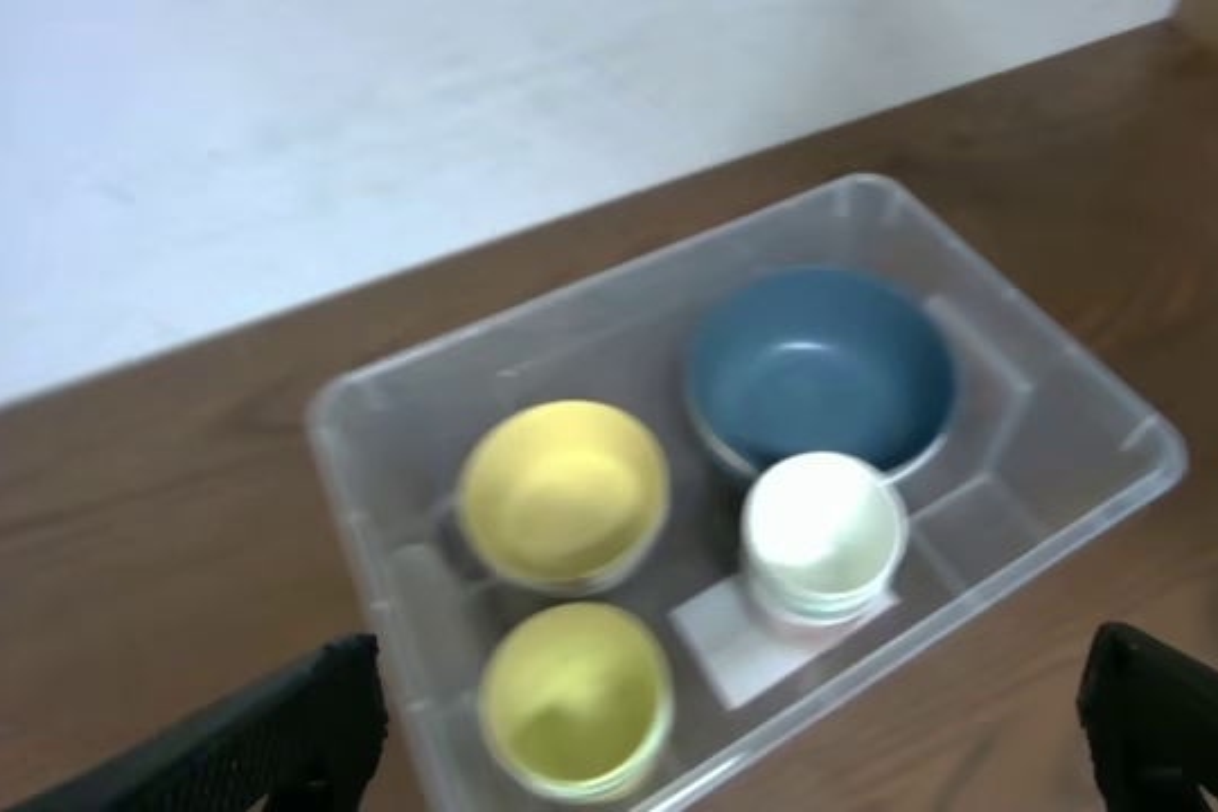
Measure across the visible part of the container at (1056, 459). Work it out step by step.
Actual size ≈ 27.7 cm
Opposite edges: (656, 250), (837, 705)
Size in pixels = √((837 - 656)² + (705 - 250)²) = 490 px
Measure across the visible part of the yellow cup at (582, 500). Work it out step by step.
Actual size ≈ 12.2 cm
Opposite edges: (468, 462), (658, 526)
Size in pixels = √((658 - 468)² + (526 - 462)²) = 200 px
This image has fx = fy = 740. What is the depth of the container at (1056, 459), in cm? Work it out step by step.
Depth = focal length × actual size / size in pixels = 740 × 27.7 / 490 = 41.8 cm
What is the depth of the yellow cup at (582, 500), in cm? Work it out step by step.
Depth = focal length × actual size / size in pixels = 740 × 12.2 / 200 = 45.1 cm
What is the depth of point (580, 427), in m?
0.464
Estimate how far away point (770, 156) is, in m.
0.733
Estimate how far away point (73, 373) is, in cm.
56.2
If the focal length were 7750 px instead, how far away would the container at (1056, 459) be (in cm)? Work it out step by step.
Depth = focal length × actual size / size in pixels = 7750 × 27.7 / 490 = 438.1 cm
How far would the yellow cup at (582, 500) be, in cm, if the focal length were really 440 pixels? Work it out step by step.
Depth = focal length × actual size / size in pixels = 440 × 12.2 / 200 = 26.8 cm
